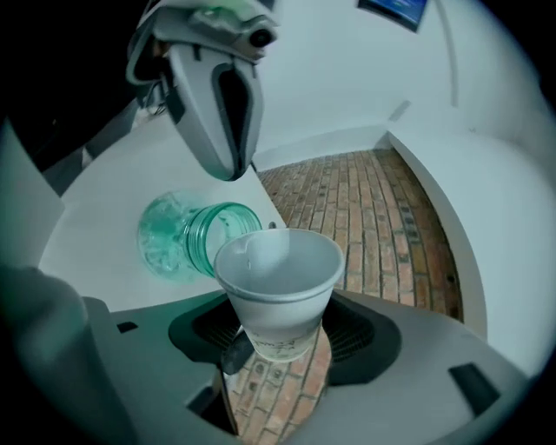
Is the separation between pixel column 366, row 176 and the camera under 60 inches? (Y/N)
Y
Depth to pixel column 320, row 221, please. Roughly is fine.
24 inches from the camera.
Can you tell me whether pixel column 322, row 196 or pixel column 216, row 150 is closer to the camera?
Pixel column 216, row 150 is nearer the lens.
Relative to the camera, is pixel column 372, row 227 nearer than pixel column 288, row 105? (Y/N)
Y
